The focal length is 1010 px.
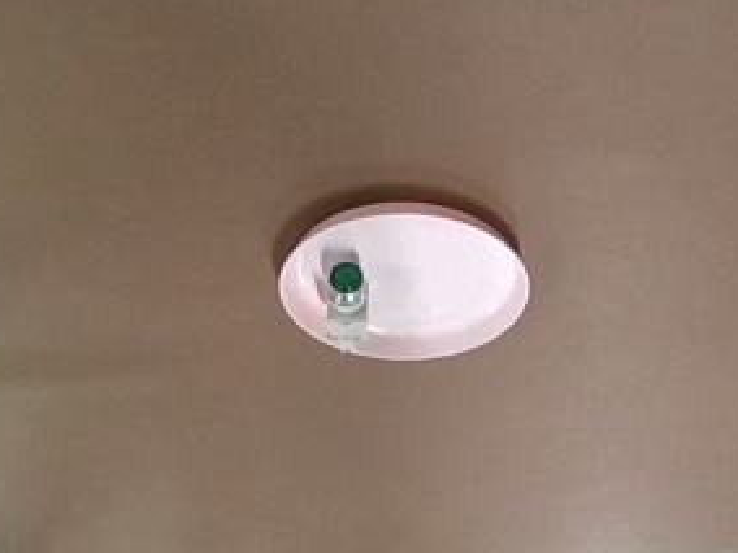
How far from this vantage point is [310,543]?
3.858 feet

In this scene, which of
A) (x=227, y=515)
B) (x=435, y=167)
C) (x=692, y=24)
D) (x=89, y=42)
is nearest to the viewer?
(x=692, y=24)

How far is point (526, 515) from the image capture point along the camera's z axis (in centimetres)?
111.9

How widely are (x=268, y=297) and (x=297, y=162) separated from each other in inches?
6.04

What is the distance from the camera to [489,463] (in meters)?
1.015

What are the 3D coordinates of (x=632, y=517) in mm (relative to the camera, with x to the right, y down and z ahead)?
(304, 281, 1129)

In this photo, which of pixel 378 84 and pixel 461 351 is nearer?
pixel 378 84

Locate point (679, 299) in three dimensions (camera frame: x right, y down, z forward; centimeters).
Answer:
(24.6, 1.8, 77.6)

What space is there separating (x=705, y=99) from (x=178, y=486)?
68.4cm

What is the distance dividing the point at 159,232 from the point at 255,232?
6.5cm

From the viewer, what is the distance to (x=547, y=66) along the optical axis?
59.1cm

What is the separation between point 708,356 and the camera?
84.4 centimetres

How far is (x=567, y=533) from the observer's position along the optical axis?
116.3 cm

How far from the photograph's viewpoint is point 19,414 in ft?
3.068

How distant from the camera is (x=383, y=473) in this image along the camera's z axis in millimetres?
1031

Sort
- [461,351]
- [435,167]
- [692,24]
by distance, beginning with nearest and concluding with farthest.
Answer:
[692,24]
[435,167]
[461,351]

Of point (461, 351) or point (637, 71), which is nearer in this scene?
point (637, 71)

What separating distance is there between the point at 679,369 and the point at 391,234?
0.319m

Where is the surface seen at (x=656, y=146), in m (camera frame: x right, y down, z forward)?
(0.187, -0.085, 0.641)

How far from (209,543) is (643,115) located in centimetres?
77.5

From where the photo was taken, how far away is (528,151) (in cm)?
65.1

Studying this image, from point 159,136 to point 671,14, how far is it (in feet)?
1.043

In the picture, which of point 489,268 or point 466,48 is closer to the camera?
point 466,48
